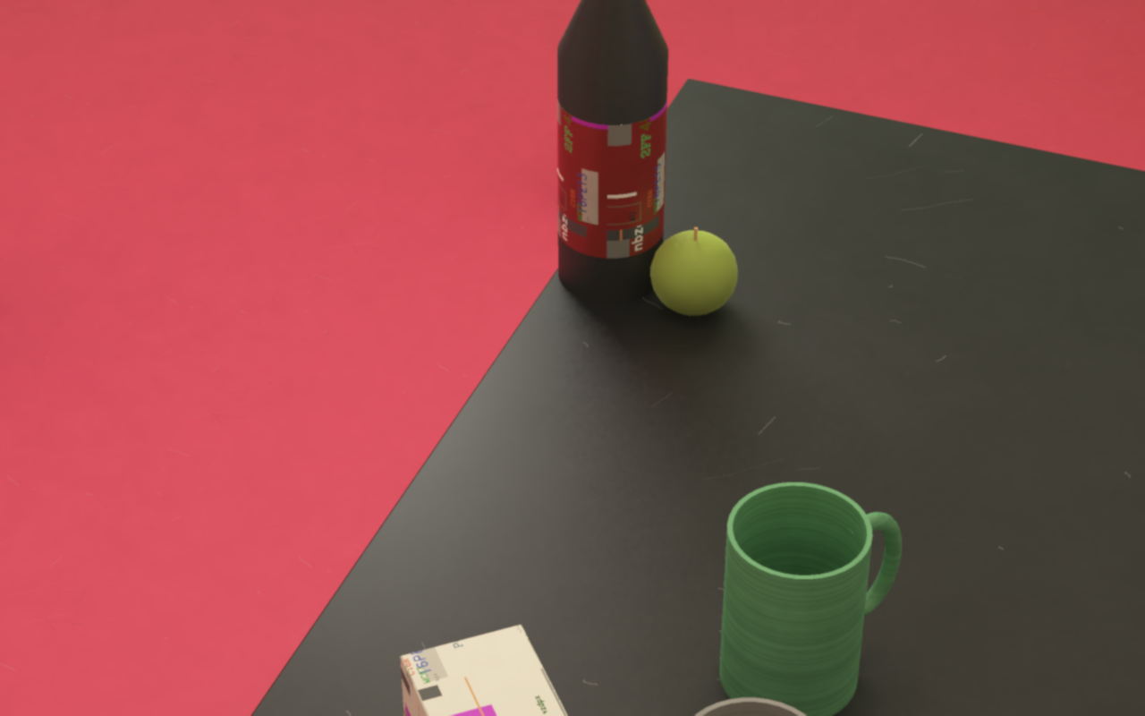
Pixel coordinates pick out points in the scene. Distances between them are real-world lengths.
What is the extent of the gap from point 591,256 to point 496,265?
1.47 meters

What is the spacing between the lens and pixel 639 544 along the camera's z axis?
150.6cm

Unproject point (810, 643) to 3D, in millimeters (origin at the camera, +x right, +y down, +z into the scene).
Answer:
(134, 160, 1344)

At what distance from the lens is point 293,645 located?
2587mm

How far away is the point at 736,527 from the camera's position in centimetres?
136.6

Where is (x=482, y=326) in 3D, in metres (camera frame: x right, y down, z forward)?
(-0.114, -0.040, 3.041)

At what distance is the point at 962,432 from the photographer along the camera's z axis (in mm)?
1593

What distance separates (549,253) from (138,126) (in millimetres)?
669

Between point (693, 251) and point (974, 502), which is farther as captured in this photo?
point (693, 251)

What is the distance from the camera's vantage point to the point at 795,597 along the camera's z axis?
1322 millimetres

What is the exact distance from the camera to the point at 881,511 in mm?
1530

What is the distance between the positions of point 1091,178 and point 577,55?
0.47 m

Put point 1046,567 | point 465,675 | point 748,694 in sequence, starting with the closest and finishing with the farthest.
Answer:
point 465,675
point 748,694
point 1046,567

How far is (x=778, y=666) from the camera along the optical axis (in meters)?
1.36

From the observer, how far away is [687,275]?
1659mm

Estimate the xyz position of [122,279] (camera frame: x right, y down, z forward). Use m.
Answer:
(-0.587, -0.102, 3.121)

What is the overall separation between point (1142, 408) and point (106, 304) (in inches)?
69.61

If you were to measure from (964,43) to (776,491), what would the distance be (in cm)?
234.0

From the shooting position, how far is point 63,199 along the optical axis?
3270 millimetres

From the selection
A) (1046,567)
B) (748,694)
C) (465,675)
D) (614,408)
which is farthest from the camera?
(614,408)

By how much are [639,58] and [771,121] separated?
32.7cm

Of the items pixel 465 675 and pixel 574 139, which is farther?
pixel 574 139

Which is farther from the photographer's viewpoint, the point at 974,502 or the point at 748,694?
the point at 974,502
